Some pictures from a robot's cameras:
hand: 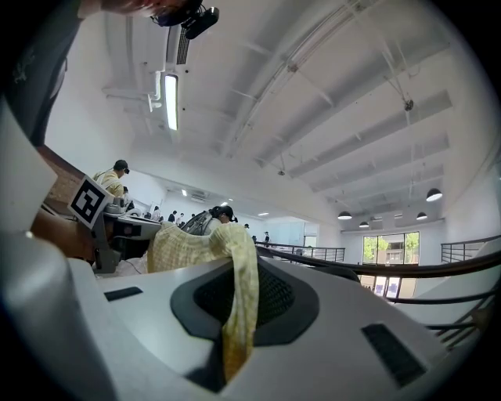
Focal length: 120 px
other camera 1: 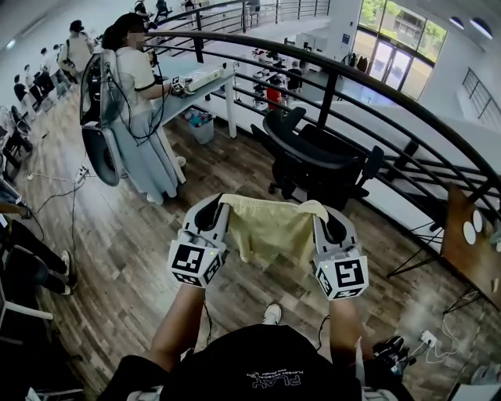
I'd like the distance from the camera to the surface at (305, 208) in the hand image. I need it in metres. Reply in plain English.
The distance from the camera to the surface at (305, 208) in the hand image comes out to 5.05 meters.

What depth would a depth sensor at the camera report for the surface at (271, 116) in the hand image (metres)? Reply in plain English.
The z-distance from the camera to the surface at (271, 116) in the hand image is 2.43 meters.

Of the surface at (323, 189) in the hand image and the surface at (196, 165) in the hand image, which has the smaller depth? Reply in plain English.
Between the surface at (323, 189) in the hand image and the surface at (196, 165) in the hand image, the one that comes first in depth is the surface at (196, 165) in the hand image.

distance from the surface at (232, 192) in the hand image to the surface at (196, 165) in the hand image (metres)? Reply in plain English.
The actual distance between the surface at (232, 192) in the hand image and the surface at (196, 165) in the hand image is close to 1.47 meters.

